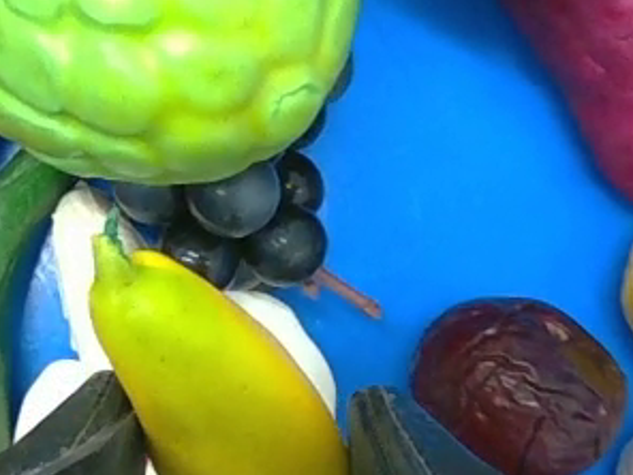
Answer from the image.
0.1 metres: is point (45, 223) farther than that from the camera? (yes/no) yes
